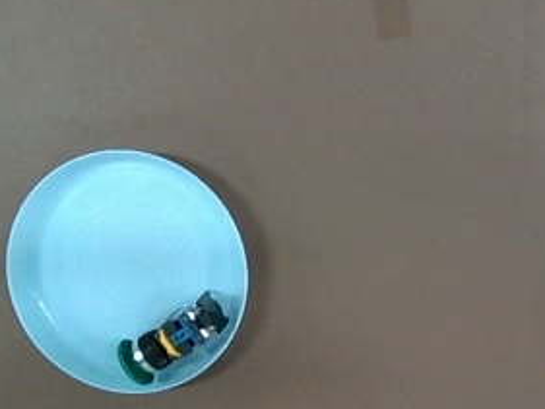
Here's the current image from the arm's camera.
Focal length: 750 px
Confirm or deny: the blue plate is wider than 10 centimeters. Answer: Yep.
